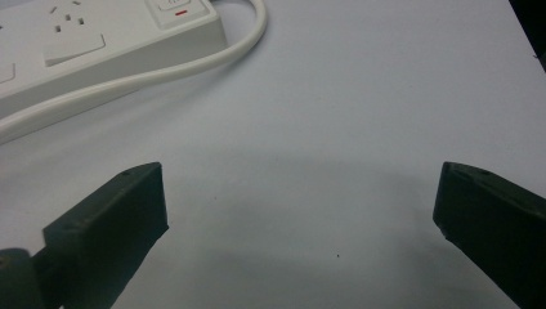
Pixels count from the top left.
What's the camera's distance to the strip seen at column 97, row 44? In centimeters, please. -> 14.5
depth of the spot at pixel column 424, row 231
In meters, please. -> 0.106
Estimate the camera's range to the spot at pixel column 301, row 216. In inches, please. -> 4.4
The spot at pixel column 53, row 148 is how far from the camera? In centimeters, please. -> 14.0
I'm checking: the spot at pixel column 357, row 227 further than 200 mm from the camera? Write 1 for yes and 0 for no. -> 0
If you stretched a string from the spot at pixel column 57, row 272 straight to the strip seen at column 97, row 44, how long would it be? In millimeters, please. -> 132
